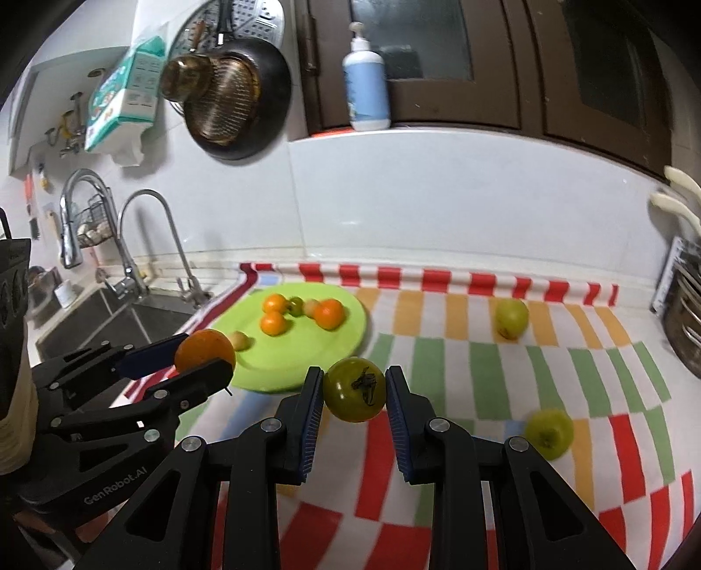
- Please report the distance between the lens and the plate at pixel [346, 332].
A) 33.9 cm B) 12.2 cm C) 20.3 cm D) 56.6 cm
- A)
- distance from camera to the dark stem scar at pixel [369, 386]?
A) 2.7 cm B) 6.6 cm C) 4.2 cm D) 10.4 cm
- D)
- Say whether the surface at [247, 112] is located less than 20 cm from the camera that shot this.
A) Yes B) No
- B)
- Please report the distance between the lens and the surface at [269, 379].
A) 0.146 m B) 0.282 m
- B)
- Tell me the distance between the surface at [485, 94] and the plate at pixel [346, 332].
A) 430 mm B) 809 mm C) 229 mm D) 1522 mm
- A)
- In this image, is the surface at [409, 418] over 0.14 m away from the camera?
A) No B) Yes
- A)
